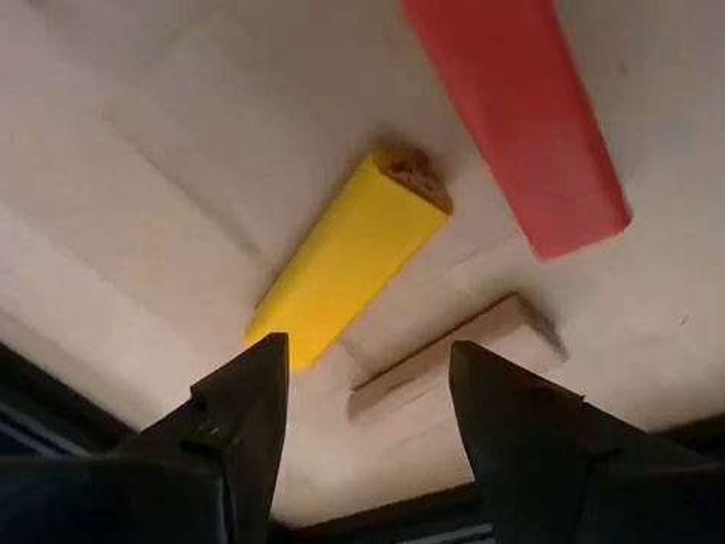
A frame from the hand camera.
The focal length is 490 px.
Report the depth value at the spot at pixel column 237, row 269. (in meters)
0.153 m

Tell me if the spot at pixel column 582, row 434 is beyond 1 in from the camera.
yes

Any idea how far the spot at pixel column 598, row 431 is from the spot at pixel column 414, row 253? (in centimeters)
7.2 cm

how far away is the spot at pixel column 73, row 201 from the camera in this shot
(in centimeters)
14.1 cm

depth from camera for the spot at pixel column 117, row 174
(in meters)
0.135 m

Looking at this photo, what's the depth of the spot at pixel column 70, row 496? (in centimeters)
3.3 cm

